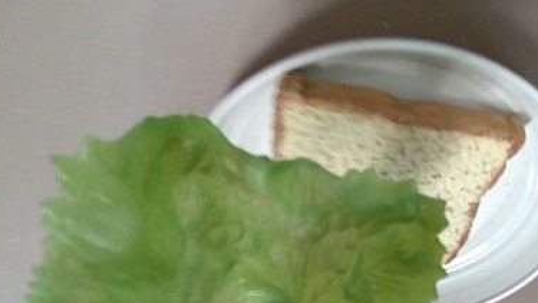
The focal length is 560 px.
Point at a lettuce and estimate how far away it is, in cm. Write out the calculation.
Pixel: (191, 246)
Opposite edges: (27, 297), (441, 212)
Apparent span = sqrt((441 - 27)^2 + (297 - 212)^2) = 423 px
Physical span ≈ 11.9 cm
Distance from the camera = focal length * physical span / apparent span = 560 * 11.9 / 423 = 15.8 cm
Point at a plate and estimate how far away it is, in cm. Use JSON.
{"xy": [525, 221], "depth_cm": 29.4}
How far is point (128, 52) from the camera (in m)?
0.260
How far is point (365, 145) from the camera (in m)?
0.258
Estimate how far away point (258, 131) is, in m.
0.260
